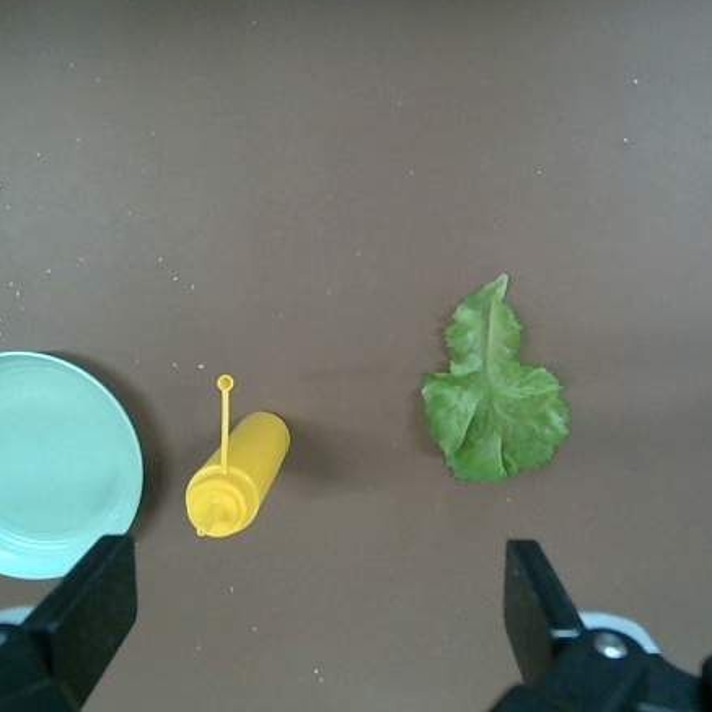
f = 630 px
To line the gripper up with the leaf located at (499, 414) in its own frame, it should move 12.3 centimetres to the right and 5.7 centimetres down.
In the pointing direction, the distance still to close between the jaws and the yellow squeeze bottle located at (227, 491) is 22.0 centimetres.
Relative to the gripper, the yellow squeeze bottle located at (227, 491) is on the left.
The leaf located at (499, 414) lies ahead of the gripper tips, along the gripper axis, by 35.4 centimetres.
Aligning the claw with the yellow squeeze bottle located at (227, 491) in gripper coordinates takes 7.4 centimetres to the left and 7.0 centimetres down.
